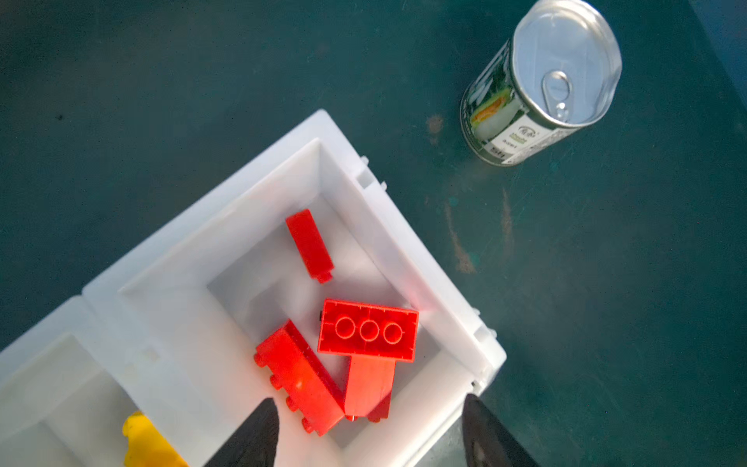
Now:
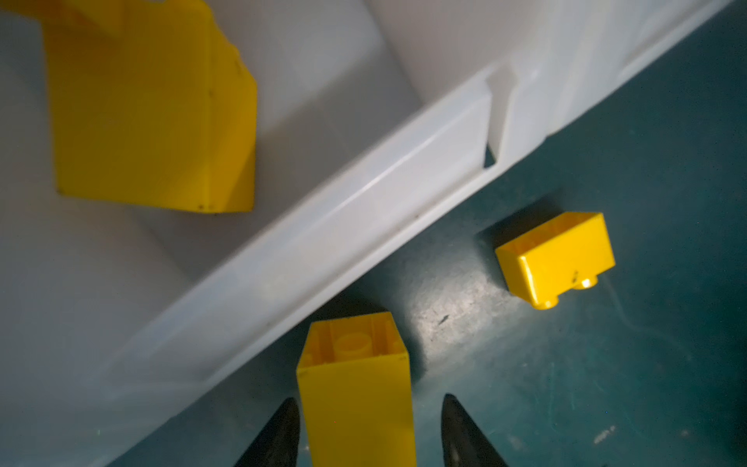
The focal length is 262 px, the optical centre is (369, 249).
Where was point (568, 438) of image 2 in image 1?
out of view
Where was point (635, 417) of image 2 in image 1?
out of view
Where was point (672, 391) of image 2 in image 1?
out of view
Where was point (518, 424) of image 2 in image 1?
out of view
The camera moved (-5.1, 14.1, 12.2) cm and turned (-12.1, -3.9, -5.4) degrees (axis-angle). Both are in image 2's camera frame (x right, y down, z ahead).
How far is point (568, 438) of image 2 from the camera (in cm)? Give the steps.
In image 1: out of view, so can't triangulate
Estimated depth ≈ 12.3 cm
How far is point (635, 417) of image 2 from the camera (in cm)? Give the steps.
In image 1: out of view, so can't triangulate
Estimated depth ≈ 12.3 cm
